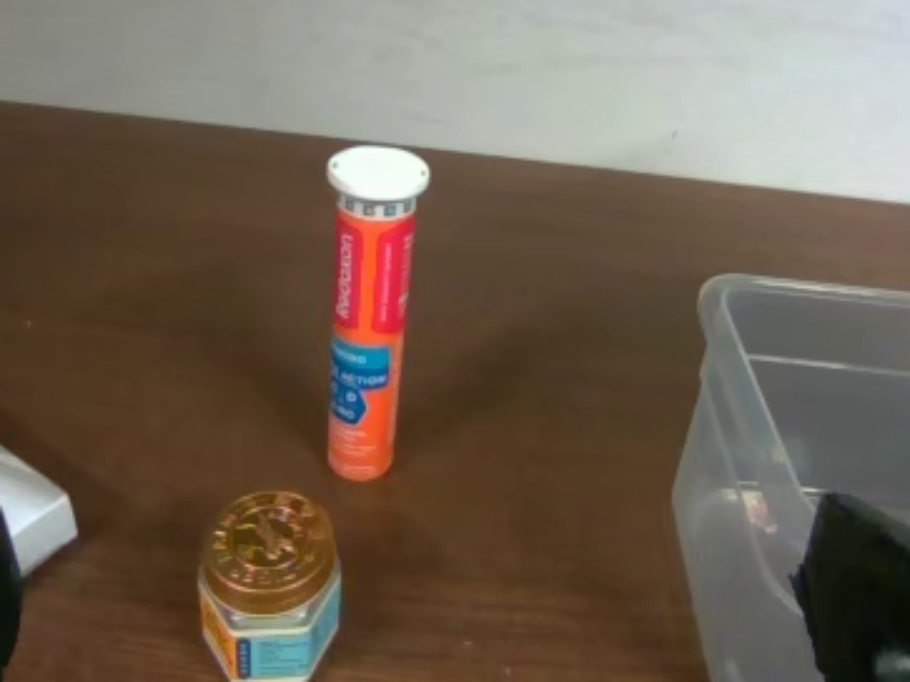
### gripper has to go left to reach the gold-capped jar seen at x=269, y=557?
Yes

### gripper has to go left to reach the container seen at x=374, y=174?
Yes

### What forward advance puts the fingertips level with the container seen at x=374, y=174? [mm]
Still 190 mm.

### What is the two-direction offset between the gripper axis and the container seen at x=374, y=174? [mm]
It's 15 mm left and 25 mm down.

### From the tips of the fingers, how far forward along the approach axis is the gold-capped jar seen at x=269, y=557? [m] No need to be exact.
About 0.10 m.

